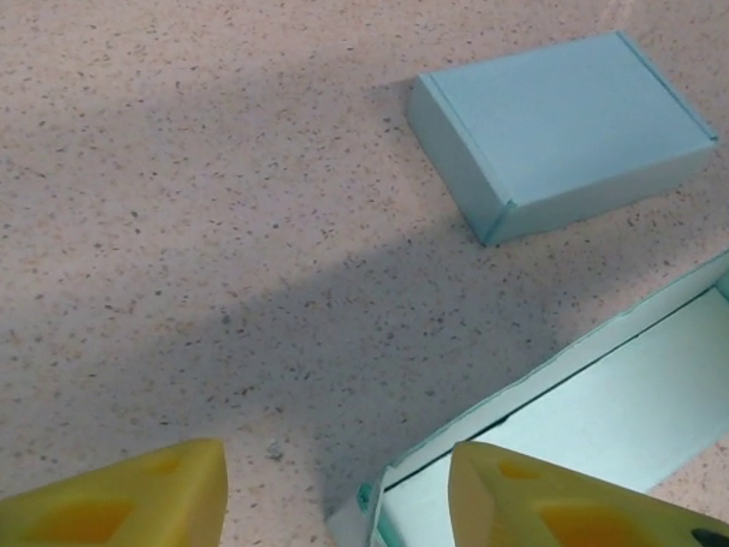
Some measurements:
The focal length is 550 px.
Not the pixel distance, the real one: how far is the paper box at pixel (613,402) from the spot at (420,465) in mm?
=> Roughly 67 mm.
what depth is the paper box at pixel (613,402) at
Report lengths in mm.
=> Roughly 179 mm.
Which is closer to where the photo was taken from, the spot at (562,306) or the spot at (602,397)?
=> The spot at (602,397).
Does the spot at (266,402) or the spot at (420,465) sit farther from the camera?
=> The spot at (266,402).
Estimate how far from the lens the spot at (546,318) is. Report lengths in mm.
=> Roughly 309 mm.
